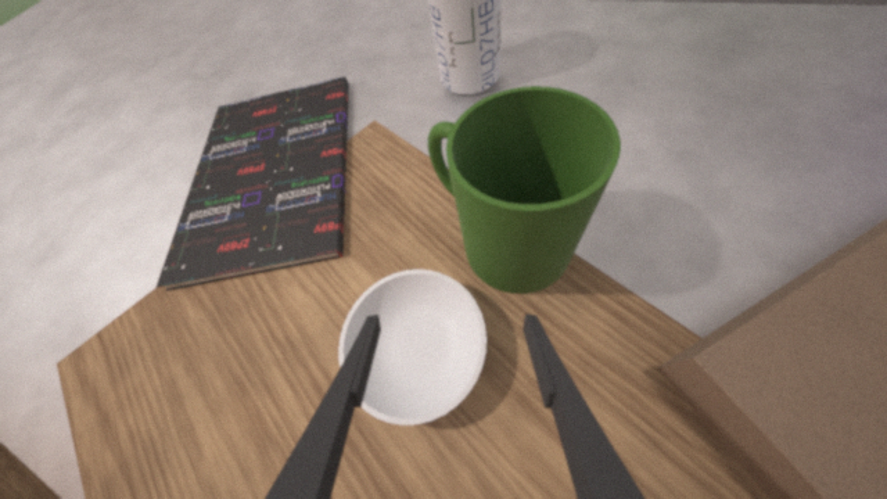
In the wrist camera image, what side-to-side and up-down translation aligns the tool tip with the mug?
Right: 0.053 meters; up: 0.027 meters
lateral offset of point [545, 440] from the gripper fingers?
Right: 0.057 meters
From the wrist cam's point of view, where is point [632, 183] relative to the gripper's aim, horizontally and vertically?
Right: 0.149 meters; up: 0.006 meters
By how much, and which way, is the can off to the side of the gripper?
Right: 0.015 meters
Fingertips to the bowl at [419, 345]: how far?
0.098 meters
